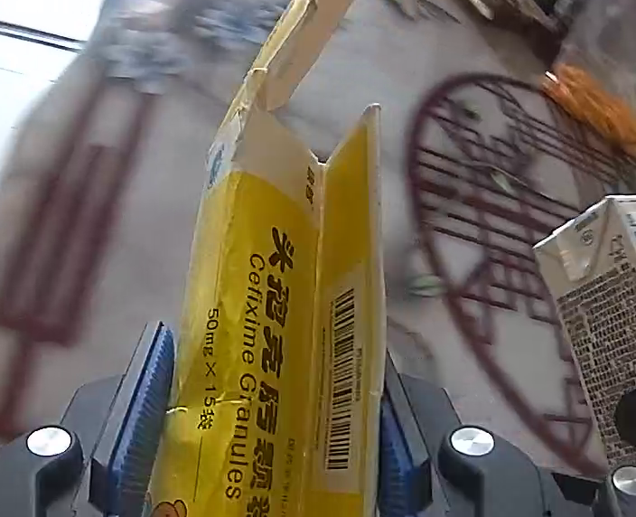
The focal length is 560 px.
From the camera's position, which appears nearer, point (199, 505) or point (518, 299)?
point (199, 505)

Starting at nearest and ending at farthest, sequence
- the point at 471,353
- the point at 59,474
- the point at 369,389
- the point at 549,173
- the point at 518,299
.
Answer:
the point at 59,474 < the point at 369,389 < the point at 471,353 < the point at 518,299 < the point at 549,173

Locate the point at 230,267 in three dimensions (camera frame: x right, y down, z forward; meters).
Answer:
(-0.017, 0.002, 0.106)

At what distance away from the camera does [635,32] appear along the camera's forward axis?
0.516m

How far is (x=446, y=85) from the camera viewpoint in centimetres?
48.5

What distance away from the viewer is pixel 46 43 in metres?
1.284

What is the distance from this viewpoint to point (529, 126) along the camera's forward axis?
1.669ft

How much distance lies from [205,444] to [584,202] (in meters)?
0.480

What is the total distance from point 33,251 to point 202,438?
0.653 ft

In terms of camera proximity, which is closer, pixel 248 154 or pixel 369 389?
pixel 369 389

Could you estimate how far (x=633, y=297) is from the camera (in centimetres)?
15.3

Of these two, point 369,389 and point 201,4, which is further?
point 201,4

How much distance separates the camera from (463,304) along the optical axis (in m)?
0.348

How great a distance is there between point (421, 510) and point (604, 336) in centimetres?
11.7

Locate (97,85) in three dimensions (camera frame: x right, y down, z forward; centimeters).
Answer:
(-13.9, -10.8, 31.9)

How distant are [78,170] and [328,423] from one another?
0.791ft

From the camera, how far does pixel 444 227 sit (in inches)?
14.91

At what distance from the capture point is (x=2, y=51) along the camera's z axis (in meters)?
1.213

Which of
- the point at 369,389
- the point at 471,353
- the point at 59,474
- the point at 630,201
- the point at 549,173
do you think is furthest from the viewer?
the point at 549,173

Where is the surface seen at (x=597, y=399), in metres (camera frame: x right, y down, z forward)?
(0.096, 0.050, 0.169)

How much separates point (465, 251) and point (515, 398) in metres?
0.107

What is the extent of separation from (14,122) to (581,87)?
1169 millimetres

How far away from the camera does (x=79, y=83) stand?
316 millimetres
